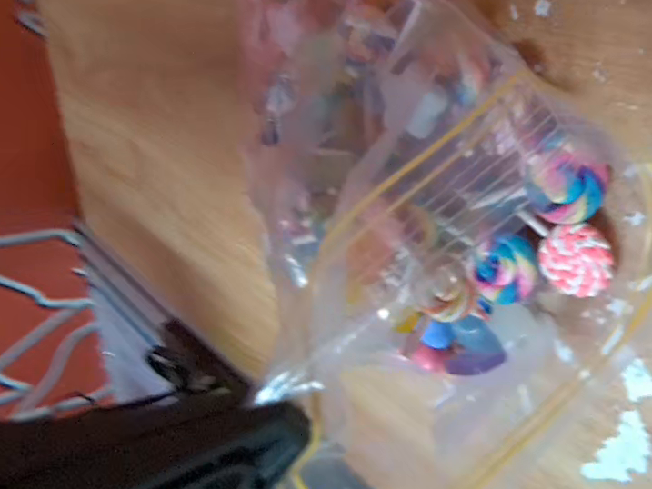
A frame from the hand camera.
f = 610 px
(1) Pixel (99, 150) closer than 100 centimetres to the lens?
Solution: yep
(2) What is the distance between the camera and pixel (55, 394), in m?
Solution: 0.757 metres
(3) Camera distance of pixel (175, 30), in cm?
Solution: 38.0 centimetres
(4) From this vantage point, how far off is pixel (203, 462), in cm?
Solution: 15.3 centimetres
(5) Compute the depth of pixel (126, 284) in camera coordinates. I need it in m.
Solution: 0.611 metres
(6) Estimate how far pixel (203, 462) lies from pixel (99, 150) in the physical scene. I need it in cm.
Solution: 44.7 centimetres
